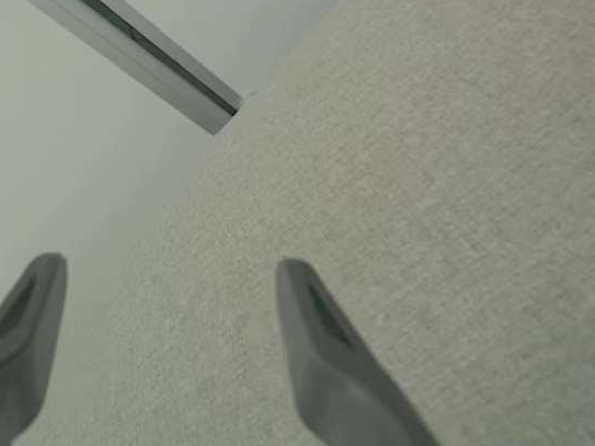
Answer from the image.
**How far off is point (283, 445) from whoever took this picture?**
19.6 cm

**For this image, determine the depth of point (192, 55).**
67.5 cm

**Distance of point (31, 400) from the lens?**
7.5 cm

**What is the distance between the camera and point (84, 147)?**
70.1 cm

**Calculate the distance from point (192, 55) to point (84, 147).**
19.2 cm

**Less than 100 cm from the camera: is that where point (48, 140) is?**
Yep

